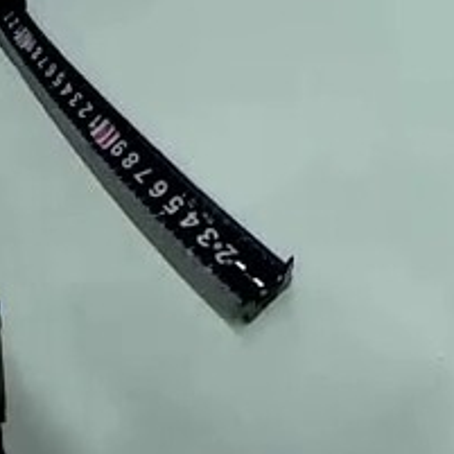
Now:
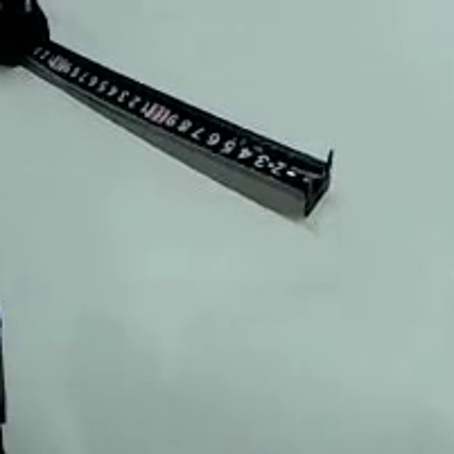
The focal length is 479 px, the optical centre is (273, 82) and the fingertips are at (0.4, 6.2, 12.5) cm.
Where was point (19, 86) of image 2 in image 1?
out of view
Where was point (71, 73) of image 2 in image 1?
[32, 53]
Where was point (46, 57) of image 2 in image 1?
[14, 26]
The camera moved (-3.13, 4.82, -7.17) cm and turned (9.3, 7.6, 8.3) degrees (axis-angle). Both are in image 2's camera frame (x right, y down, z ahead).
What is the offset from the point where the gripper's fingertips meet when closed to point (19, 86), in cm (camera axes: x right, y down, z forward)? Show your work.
Same point in image 1: out of view, so can't triangulate
Depth ≈ 29.9 cm
Right of the camera ≈ -17.6 cm
Down from the camera ≈ 0.3 cm
Offset = (right, down, depth) - fingertips = (-17.6, 0.3, 29.9) - (0.4, 6.2, 12.5) = (-18.0, -5.9, 17.4) cm
Would closing now pinch that exact spot? no
